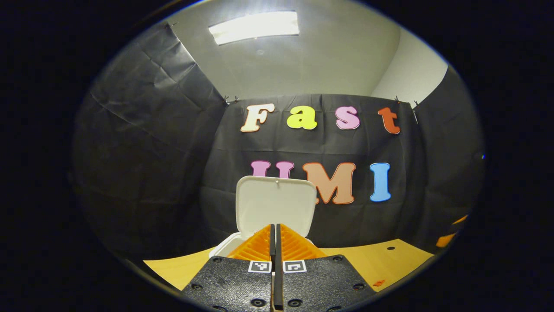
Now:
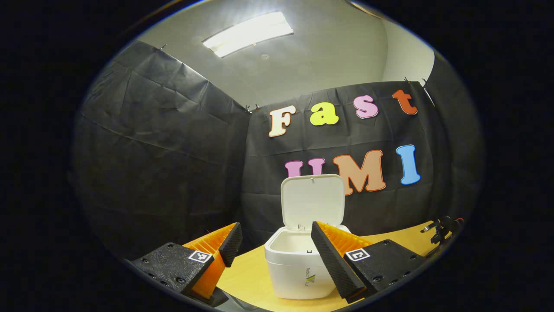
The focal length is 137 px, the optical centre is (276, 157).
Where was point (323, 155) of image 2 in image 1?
[293, 159]
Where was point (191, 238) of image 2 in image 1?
[143, 228]
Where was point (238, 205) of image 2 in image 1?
[195, 199]
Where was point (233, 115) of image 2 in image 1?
[209, 102]
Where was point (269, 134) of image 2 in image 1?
[241, 129]
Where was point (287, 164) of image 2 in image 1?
[253, 163]
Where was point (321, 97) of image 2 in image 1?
[303, 101]
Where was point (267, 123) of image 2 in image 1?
[241, 117]
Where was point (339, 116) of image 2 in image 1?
[317, 122]
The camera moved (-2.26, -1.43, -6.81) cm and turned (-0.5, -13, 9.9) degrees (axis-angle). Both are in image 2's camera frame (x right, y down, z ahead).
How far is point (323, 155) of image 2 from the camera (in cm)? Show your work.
Same point in image 1: (293, 159)
Lens distortion: small
Without the rotation = (293, 159) rotated by (0.5, 13, -9.9) degrees = (326, 152)
Disparity in x = 326 - 323 = 3 px, too small to triangulate
Depth ≈ 92.8 cm
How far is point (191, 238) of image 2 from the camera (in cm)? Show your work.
Same point in image 1: (143, 228)
Lens distortion: too large to triangulate
Depth ≈ 55.2 cm
